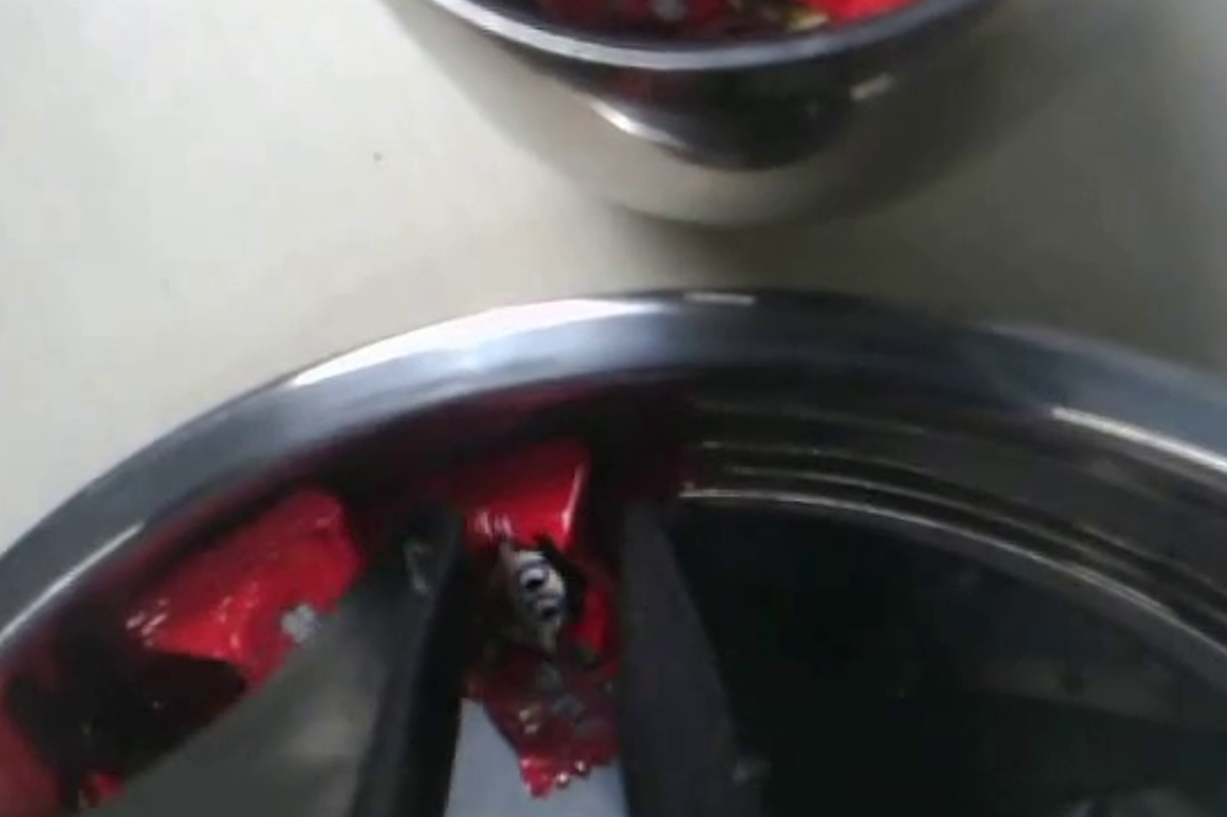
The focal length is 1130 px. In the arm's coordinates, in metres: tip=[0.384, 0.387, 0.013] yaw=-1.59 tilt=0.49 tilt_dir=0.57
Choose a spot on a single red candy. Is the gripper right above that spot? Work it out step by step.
Single red candy: at (539, 609)
Where the gripper would land: (547, 586)
Error right in the picture ≈ 0.001 m
Error up in the picture ≈ 0.000 m
Picture right, in the arm's axes = (cos(yaw), sin(yaw)) = (cos(-1.59), sin(-1.59)) = (-0.019, -1.000)
Picture up, in the arm's axes = (-sin(yaw), cos(yaw)) = (1.000, -0.019)
Move = error right × picture right + error up × picture up = 0.001 × (-0.019, -1.000) + 0.000 × (1.000, -0.019) = (0.000, -0.001) m
Target = tip + move = (0.384, 0.387) + (0.000, -0.001) = (0.384, 0.386) m
Length of the move = √(0.000² + (-0.001)²) = 0.001 m
Lined up (within 0.02 m)? 0.001 < 0.02, so yes
